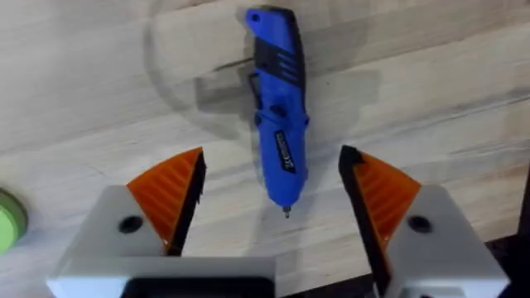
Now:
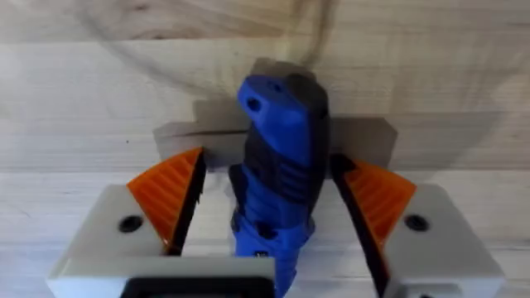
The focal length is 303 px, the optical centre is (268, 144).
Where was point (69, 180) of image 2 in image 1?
[138, 129]
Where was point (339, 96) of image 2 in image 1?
[301, 20]
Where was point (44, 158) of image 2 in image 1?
[121, 113]
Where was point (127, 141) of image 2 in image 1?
[178, 85]
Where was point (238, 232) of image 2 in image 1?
[261, 123]
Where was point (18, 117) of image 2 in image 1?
[107, 81]
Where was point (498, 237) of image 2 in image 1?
[438, 110]
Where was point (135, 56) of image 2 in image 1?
[181, 19]
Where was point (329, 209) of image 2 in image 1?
[318, 112]
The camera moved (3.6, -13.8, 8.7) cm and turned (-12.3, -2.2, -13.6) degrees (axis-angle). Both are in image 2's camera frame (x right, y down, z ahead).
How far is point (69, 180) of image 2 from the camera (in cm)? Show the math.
Same point in image 1: (138, 129)
Lens distortion: small
With the camera's turn undone = (138, 129) rotated by (12.3, 2.2, 13.6) degrees = (161, 33)
Disparity in y = 33 - 180 = -147 px
Pixels from centre = 33 - 144 = -111 px
Depth = (focal length * move down - pixels from centre * move ahead) / disparity = (303 * (-13.8) - (-111) * 8.7) / (-147) = (-4181.4 - (-965.7)) / (-147) = -3215.7 / (-147) = 21.9 cm
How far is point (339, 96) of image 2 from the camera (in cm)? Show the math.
Same point in image 1: (301, 20)
Lens distortion: small
With the camera's turn undone = (301, 20) rotated by (12.3, 2.2, 13.6) degrees = (358, -50)
Disparity in y = -50 - 96 = -146 px
Pixels from centre = -50 - 144 = -194 px
Depth = (focal length * move down - pixels from centre * move ahead) / disparity = (303 * (-13.8) - (-194) * 8.7) / (-146) = (-4181.4 - (-1687.8)) / (-146) = -2493.6 / (-146) = 17.1 cm
